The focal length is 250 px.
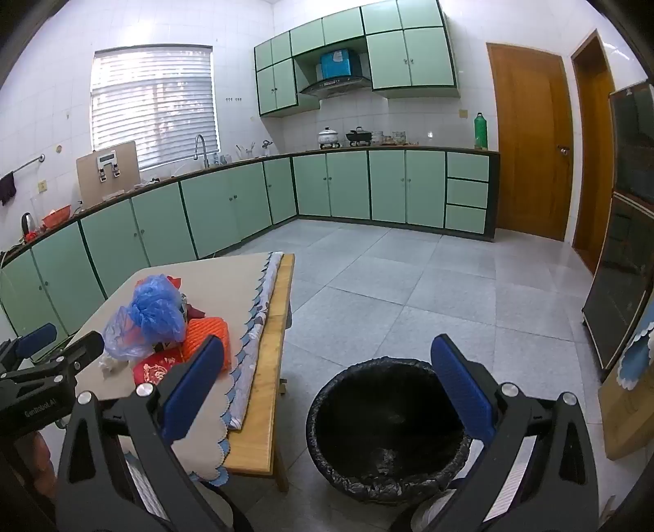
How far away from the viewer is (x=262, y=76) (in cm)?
234.7

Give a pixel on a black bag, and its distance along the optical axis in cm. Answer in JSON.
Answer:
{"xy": [384, 424], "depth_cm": 56.1}

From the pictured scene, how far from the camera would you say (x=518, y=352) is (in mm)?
802

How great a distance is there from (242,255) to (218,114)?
244.4 centimetres

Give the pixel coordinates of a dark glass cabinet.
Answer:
(621, 262)

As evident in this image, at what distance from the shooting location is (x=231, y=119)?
2.348m

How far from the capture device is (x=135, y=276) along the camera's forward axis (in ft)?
2.097

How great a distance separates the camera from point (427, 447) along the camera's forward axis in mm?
458

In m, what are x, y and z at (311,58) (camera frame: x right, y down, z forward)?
(-0.197, -2.409, 2.131)

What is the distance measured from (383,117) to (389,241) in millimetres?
1449

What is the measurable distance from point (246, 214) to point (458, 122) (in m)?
2.285

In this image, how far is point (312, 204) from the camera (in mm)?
2704

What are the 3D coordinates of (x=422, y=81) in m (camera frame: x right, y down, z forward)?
(0.808, -1.606, 1.609)

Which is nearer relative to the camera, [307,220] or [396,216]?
[396,216]

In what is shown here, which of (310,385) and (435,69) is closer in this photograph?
(310,385)

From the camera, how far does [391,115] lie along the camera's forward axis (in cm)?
226.9

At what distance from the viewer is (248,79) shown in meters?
2.335

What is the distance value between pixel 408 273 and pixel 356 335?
0.632 m
